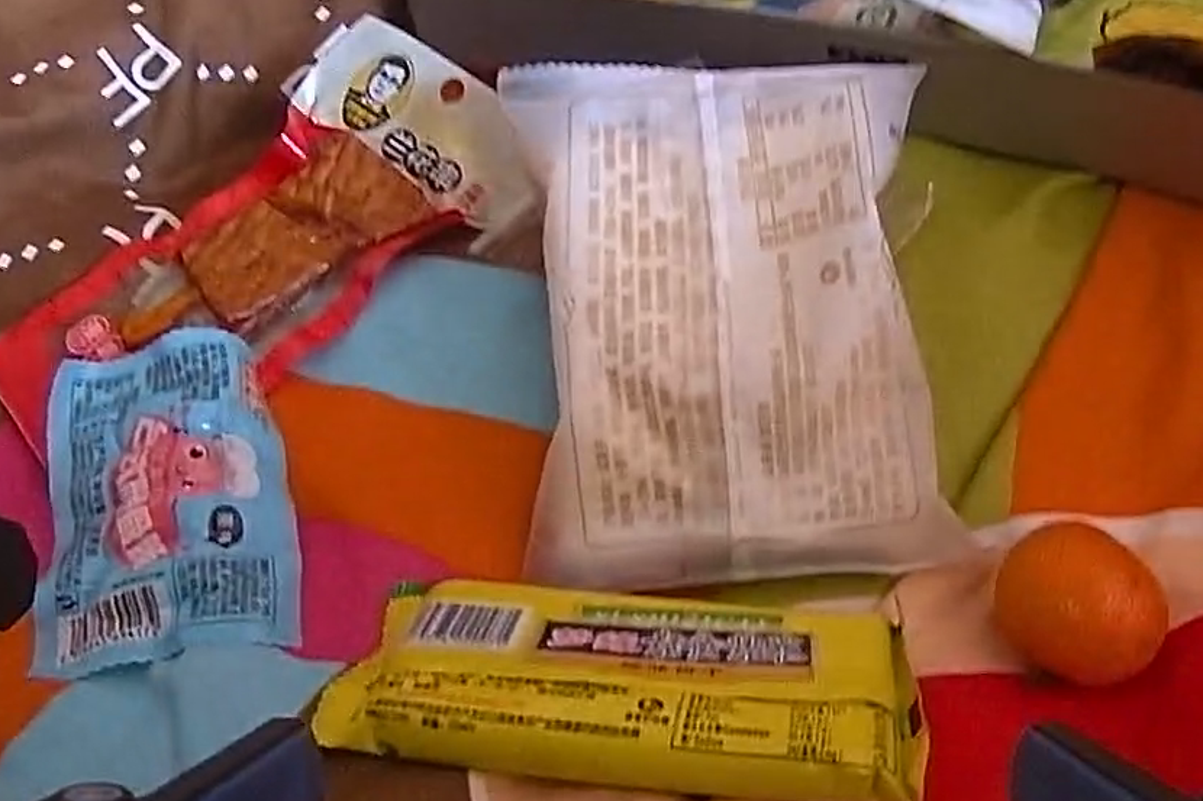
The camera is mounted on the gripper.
1. If the yellow bar slid steadily rightward across the picture while the orange seen at 1076,603 stayed put, would their side-to-side gap shrink at first?
yes
2. Imagine showing someone this image flipped left-to-right; which object would they see farther left, the yellow bar or the orange seen at 1076,603?
the orange
